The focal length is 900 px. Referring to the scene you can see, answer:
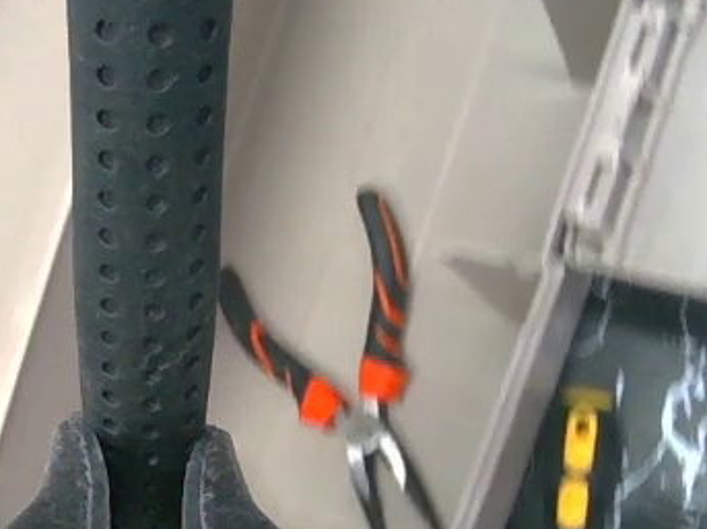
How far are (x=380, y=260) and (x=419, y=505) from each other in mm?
107

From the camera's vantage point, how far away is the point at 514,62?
41.9 centimetres

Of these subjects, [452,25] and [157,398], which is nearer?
[157,398]

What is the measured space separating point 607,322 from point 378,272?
9.4cm

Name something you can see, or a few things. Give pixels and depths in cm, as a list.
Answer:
- hammer [151, 219]: 10.3 cm

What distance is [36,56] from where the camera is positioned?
0.366 metres

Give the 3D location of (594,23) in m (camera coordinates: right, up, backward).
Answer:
(0.082, 0.084, -0.345)

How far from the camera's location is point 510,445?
29.4 cm

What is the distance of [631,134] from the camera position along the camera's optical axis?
11.46 inches

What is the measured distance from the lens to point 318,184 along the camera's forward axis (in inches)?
17.40

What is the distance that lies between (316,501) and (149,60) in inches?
13.20

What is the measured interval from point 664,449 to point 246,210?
0.711 feet

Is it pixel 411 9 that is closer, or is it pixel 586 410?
pixel 586 410

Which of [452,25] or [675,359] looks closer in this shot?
[675,359]

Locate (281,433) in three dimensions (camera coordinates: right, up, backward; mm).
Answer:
(-34, -79, -417)

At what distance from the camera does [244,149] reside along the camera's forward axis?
1.525 feet

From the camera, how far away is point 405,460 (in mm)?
391

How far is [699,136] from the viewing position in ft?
0.950
